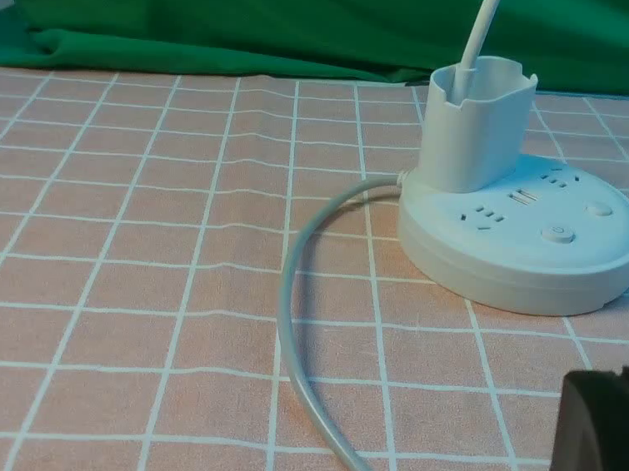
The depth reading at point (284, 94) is 59.0 centimeters.
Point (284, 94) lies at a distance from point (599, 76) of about 26.5 centimeters.
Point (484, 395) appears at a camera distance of 32.7 centimeters.
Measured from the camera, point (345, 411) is 31.4 centimeters away.
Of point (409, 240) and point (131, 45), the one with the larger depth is point (131, 45).
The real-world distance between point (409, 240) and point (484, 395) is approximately 10.5 centimeters.
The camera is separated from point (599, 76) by 62.7 centimeters.
